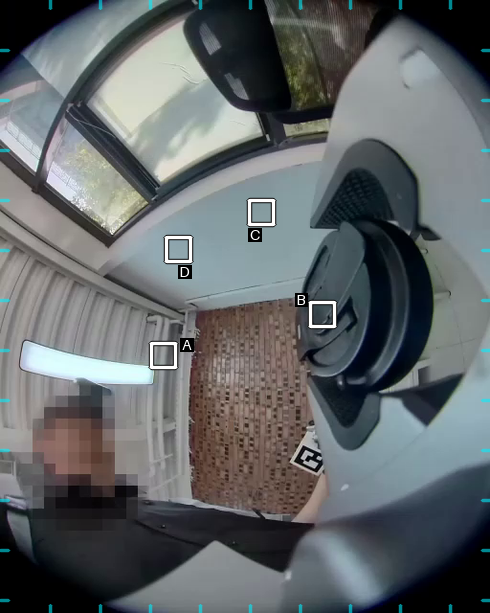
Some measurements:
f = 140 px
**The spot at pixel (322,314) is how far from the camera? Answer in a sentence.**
The camera is 9.2 cm from the spot at pixel (322,314).

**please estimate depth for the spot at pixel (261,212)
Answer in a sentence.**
It's roughly 69.8 cm from the lens.

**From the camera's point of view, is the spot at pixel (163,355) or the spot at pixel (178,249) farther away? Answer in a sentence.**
The spot at pixel (163,355) is further away.

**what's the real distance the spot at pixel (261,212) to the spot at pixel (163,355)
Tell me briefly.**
182.8 cm

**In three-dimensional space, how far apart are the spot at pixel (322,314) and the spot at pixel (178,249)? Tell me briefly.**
approx 107.5 cm

